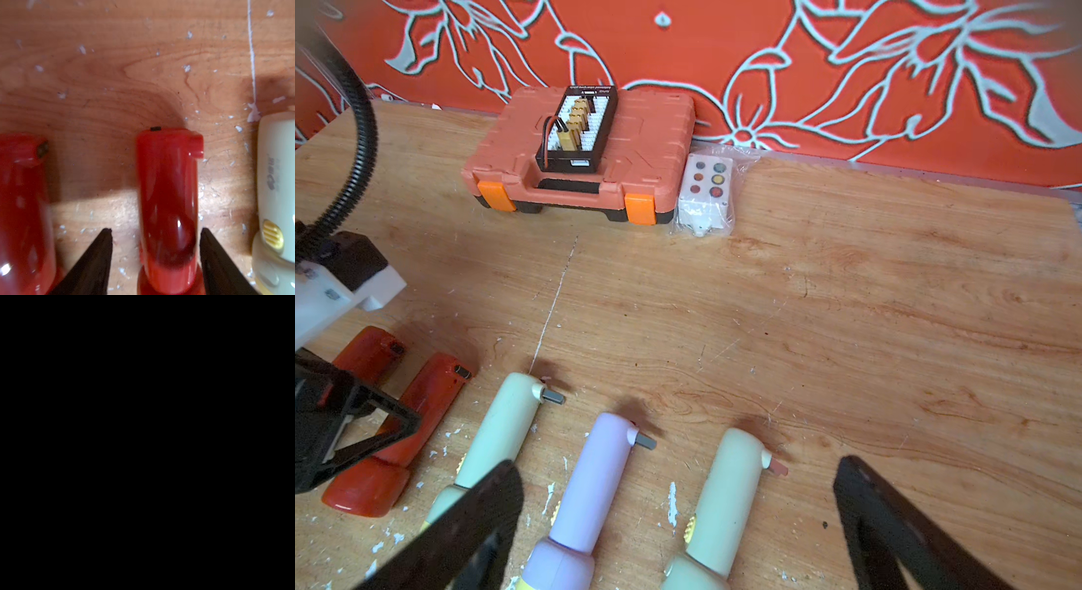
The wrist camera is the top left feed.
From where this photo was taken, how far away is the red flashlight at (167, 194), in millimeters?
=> 84 mm
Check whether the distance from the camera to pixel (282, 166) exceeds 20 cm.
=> No
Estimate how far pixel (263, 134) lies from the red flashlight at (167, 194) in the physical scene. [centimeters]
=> 7.5 cm
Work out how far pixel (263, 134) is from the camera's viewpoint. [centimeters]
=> 10.4 cm
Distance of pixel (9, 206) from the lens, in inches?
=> 3.2 in
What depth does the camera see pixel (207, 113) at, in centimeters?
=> 11.1 cm
